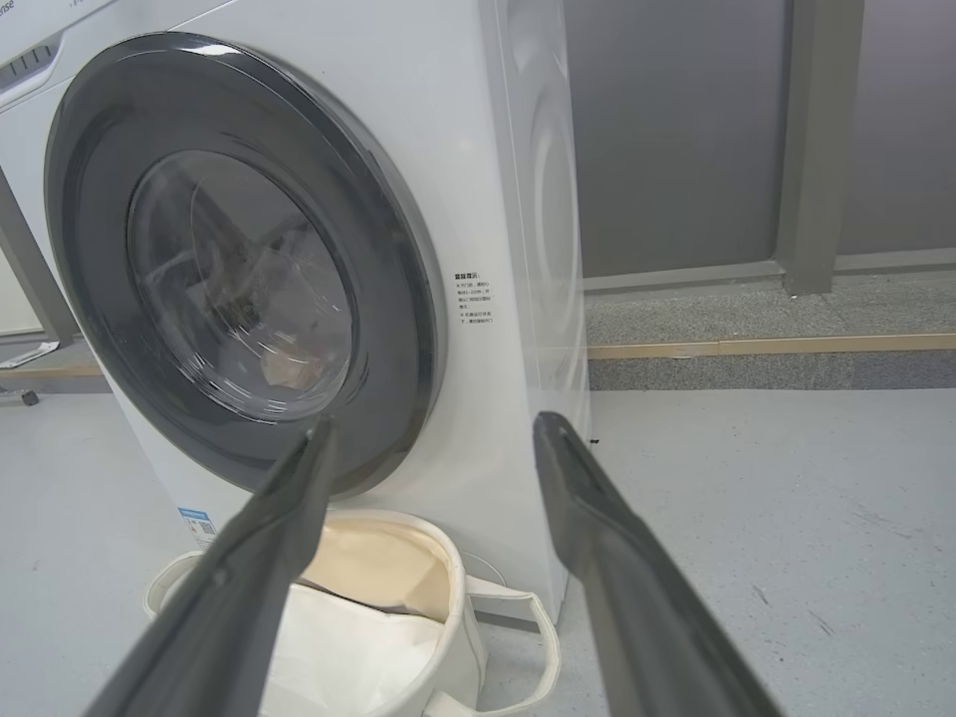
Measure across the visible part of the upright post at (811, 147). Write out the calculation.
Real size ≈ 13.8 cm
Opposite edges: (783, 145), (848, 150)
Apparent size = √((848 − 783)² + (150 − 145)²) = 65 px
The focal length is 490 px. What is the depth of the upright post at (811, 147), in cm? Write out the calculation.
Distance from the camera = focal length × real size / apparent size = 490 × 13.8 / 65 = 104.0 cm
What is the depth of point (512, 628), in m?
0.635
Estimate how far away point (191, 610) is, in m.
0.062
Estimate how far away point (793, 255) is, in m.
1.140
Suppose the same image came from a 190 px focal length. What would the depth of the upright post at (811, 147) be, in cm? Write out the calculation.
Distance from the camera = focal length × real size / apparent size = 190 × 13.8 / 65 = 40.3 cm
